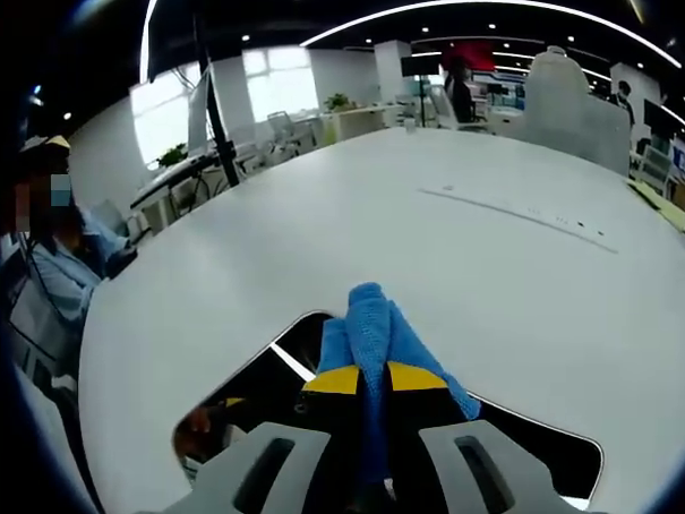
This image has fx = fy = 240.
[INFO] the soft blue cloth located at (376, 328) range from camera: 5 inches
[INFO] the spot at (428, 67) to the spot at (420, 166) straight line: 137 inches
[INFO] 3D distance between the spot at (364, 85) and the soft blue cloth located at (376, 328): 266 inches
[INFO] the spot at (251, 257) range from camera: 10 inches
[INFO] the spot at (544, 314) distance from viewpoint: 5 inches
